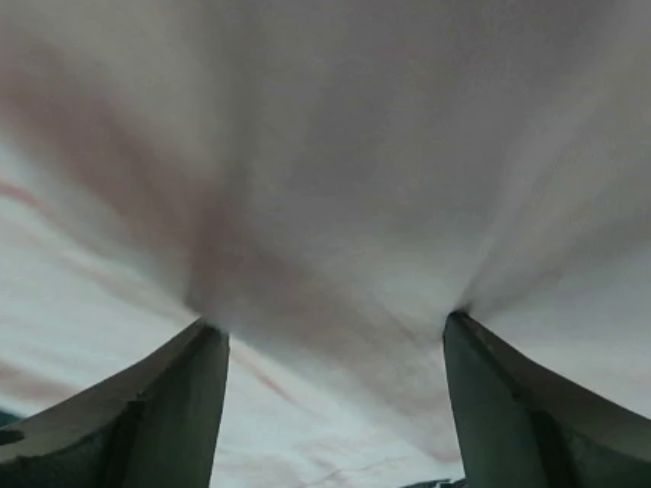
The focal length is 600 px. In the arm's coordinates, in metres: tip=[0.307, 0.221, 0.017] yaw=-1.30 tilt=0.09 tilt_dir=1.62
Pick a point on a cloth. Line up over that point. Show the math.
Cloth: at (320, 116)
Going straight down, the gripper lands at: (334, 322)
Gap right in the image ≈ -0.002 m
Gap up in the image ≈ 0.062 m
Image right, in the arm's axes = (cos(yaw), sin(yaw)) = (cos(-1.30), sin(-1.30)) = (0.267, -0.964)
Image up, in the arm's axes = (-sin(yaw), cos(yaw)) = (0.964, 0.267)
Move = gap right × image right + gap up × image up = -0.002 × (0.267, -0.964) + 0.062 × (0.964, 0.267) = (0.059, 0.018) m
Target = tip + move = (0.307, 0.221) + (0.059, 0.018) = (0.366, 0.239) m
Distance to move = √(0.059² + 0.018²) = 0.062 m
Lined up before moving (within 0.02 m)? 0.062 ≥ 0.02, so no
